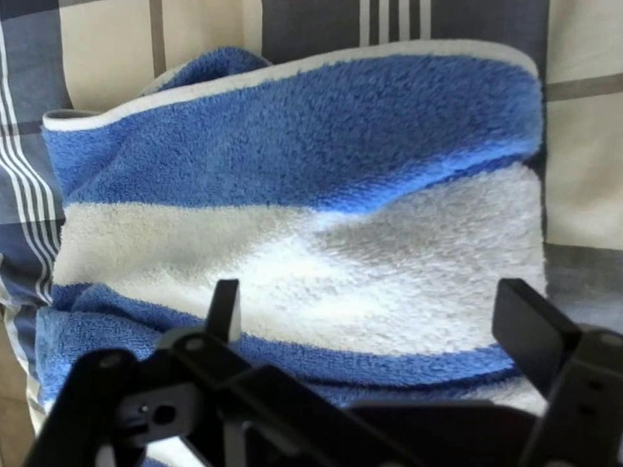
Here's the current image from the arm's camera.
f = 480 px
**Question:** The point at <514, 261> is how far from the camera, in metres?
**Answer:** Roughly 0.197 metres.

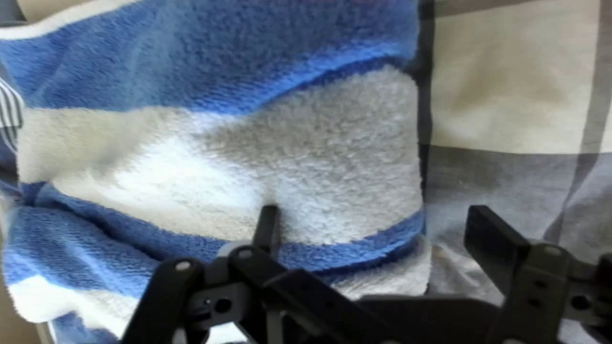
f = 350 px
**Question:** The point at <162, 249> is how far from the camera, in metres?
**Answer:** Roughly 0.189 metres.

